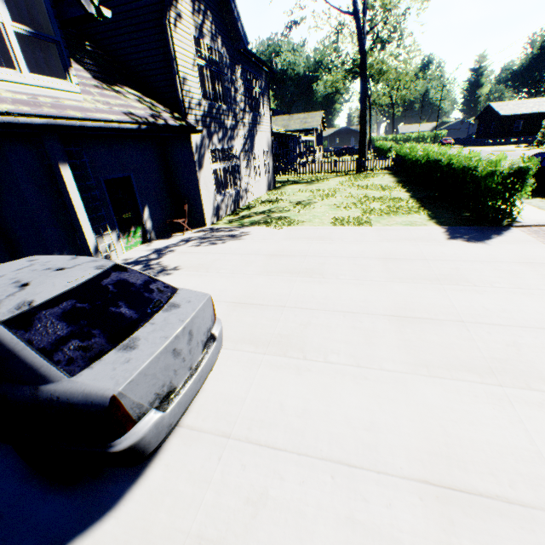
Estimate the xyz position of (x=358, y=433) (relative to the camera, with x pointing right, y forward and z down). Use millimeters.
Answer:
(856, 2725, 1605)

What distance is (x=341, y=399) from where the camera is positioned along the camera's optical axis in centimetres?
309

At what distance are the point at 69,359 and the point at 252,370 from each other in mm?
2048

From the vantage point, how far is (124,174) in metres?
8.22

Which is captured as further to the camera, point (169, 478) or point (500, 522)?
point (169, 478)

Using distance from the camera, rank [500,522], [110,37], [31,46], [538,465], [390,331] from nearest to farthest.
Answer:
[500,522]
[538,465]
[390,331]
[31,46]
[110,37]

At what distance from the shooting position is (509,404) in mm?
2887

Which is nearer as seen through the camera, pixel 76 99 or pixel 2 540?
pixel 2 540

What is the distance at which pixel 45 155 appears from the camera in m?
5.95

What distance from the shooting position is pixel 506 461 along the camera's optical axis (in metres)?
2.40

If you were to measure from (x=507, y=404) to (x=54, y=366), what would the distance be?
432cm

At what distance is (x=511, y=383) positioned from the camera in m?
3.12

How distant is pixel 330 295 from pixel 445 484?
3.25m

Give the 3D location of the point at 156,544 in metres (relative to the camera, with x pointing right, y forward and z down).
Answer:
(-0.88, 2.06, 2.06)

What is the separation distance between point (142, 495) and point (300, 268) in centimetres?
487

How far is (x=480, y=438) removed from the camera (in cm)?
258

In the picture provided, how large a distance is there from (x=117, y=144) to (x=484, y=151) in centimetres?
4504

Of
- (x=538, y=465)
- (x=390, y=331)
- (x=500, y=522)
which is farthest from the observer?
(x=390, y=331)

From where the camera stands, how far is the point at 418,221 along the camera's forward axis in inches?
363

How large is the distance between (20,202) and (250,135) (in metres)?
11.3

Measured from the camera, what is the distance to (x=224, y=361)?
149 inches

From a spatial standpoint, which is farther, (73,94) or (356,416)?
(73,94)

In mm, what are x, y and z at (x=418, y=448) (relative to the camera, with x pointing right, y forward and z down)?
(1366, 2549, 1645)
